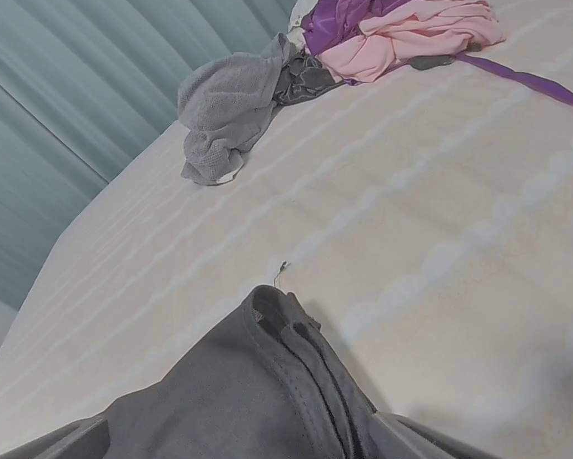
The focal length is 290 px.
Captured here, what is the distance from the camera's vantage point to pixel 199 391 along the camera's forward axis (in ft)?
0.488

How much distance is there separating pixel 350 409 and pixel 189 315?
0.545 ft

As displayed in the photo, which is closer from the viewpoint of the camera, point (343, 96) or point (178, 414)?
point (178, 414)

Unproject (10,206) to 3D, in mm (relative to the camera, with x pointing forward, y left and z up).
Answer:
(1345, 1740, 226)

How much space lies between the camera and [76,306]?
412 mm

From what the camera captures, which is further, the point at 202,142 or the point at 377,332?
the point at 202,142

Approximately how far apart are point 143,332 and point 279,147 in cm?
26.8

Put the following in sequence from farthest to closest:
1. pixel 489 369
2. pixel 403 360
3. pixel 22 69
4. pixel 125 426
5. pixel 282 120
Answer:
1. pixel 22 69
2. pixel 282 120
3. pixel 125 426
4. pixel 403 360
5. pixel 489 369

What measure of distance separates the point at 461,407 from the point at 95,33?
5.701 feet

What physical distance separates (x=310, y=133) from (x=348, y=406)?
11.87 inches

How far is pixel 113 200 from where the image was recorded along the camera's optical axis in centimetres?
84.5

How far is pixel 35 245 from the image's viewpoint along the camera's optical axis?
1534mm

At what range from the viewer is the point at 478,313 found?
0.124m

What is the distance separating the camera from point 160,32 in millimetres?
1198

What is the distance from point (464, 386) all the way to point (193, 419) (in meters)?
0.143

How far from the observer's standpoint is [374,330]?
14.6 centimetres

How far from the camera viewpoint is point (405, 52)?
327 millimetres

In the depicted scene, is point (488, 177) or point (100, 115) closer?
point (488, 177)

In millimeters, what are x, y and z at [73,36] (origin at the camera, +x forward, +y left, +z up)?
(1060, 973, 1006)

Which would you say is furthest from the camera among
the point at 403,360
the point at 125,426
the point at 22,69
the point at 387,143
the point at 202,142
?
the point at 22,69

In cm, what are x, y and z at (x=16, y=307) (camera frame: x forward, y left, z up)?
(172.9, 228.9, -59.1)

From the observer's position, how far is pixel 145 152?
3.702 ft

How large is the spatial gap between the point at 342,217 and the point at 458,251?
87 mm
